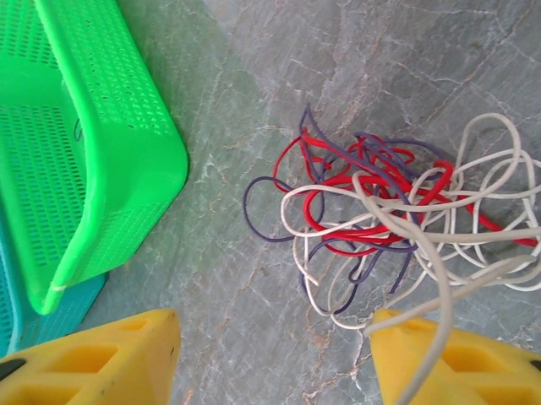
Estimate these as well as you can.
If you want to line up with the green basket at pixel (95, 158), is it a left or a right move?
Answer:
Looks like left.
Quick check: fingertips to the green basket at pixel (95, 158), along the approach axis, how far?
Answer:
Roughly 12.5 centimeters ahead of the tips.
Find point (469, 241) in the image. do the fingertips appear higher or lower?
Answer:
The fingertips are lower in the image.
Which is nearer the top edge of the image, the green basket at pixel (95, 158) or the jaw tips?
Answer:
The green basket at pixel (95, 158) is closer to the top edge than the jaw tips.
